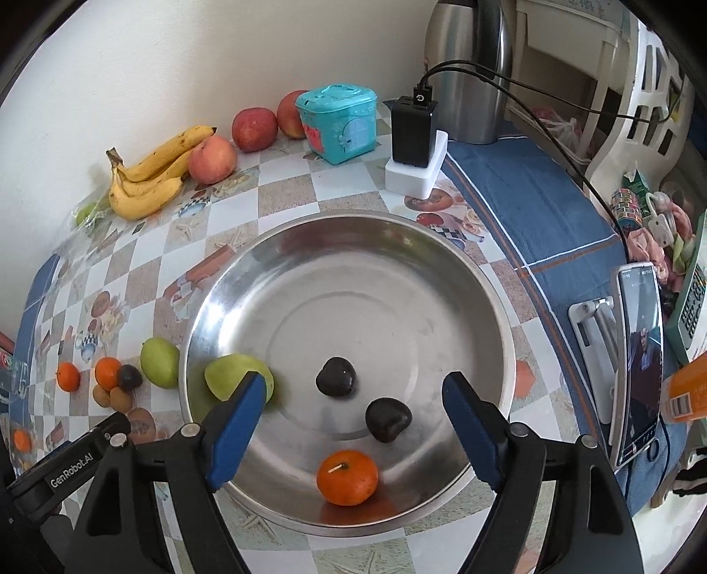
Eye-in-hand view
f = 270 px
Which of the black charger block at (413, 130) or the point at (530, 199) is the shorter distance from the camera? the black charger block
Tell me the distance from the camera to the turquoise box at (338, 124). 24.8cm
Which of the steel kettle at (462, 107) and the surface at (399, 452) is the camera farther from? the steel kettle at (462, 107)
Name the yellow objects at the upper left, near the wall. A bunch of bananas
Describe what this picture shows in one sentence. A two-fingered robot gripper is positioned over a round metal basin holding a few fruits and dark objects, on a table with a checked covering and more fruit and household items around it.
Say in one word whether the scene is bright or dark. Bright
